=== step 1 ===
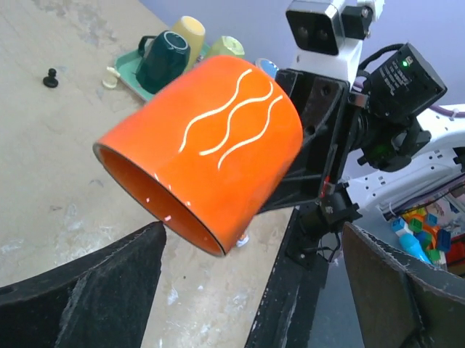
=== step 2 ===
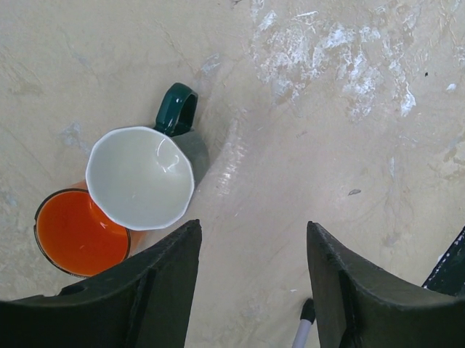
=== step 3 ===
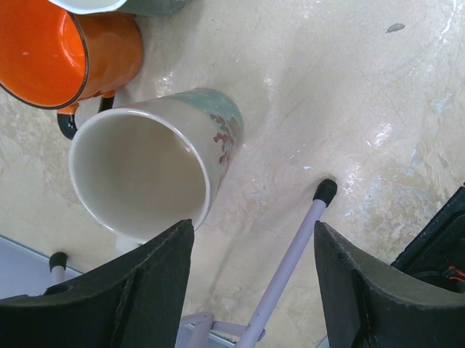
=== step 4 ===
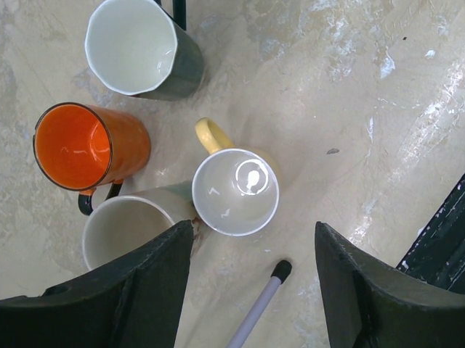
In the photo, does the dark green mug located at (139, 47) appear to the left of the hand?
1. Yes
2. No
1
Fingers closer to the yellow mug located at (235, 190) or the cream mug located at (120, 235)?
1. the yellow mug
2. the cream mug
2
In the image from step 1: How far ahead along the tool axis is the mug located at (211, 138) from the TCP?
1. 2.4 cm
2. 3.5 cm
1
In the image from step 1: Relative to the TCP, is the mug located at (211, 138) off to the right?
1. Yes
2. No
2
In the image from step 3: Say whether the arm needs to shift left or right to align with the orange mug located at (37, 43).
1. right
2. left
2
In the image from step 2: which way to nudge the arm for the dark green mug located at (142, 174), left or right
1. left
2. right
1
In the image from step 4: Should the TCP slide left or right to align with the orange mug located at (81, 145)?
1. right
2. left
2
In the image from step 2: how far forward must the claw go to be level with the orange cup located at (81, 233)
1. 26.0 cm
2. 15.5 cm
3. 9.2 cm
3
